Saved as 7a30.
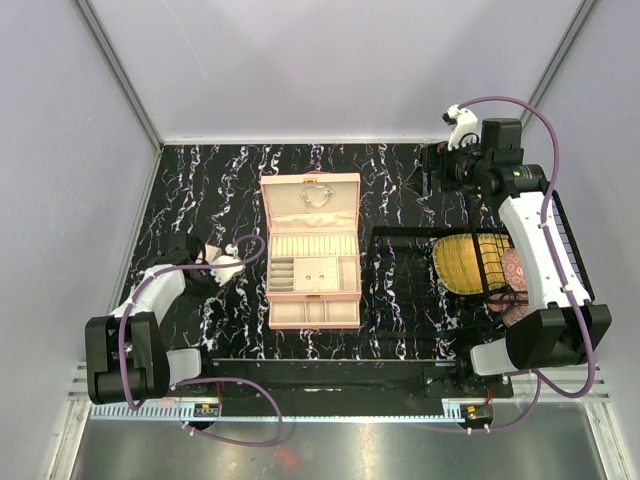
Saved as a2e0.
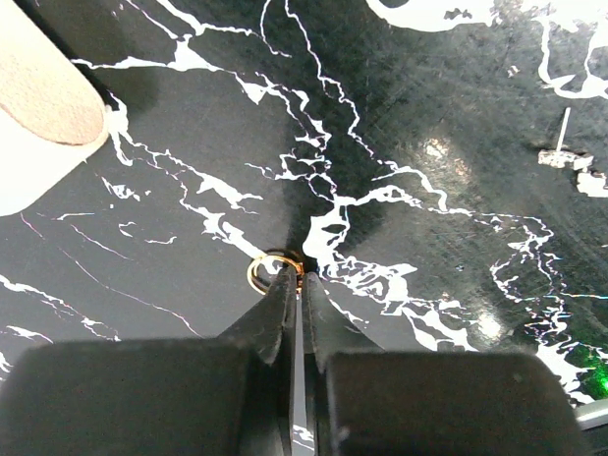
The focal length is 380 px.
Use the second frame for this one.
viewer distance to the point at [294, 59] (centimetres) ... 10.4
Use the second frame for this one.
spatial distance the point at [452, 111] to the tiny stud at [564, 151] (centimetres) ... 3.4
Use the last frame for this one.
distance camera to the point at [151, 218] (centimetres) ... 14.4
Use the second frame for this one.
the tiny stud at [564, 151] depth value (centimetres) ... 10.6
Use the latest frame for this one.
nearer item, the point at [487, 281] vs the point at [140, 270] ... point at [487, 281]
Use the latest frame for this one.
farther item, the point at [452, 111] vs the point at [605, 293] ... point at [605, 293]
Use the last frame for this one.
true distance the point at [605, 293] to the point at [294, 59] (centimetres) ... 13.5
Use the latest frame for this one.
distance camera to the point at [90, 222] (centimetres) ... 15.0
